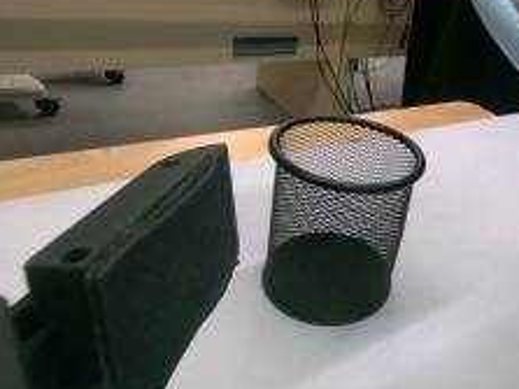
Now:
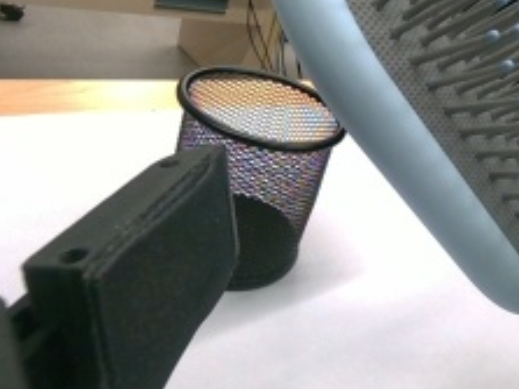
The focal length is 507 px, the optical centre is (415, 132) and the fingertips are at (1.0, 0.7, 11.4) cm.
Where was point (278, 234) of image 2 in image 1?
[372, 268]
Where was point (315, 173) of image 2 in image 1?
[400, 210]
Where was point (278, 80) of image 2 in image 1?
[356, 122]
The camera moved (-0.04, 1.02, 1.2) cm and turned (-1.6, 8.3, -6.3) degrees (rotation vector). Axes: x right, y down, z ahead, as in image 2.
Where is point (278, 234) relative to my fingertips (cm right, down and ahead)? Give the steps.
In image 1: (372, 268)
Lens distortion: small, but the point shifts too little to triangulate reliably
Depth by eye ~ 27.8 cm
Right of the camera = (x - centre x) * depth / focal length = (278 - 415) * 27.8 / 507 = -7.5 cm
Down from the camera = (y - centre y) * depth / focal length = (234 - 132) * 27.8 / 507 = 5.6 cm
From the fingertips = (right, down, depth) - fingertips = (-7.5, 5.6, 27.8) - (1.0, 0.7, 11.4) = (-8.5, 4.9, 16.4) cm
If I closed now, would that point be between the fingertips? no
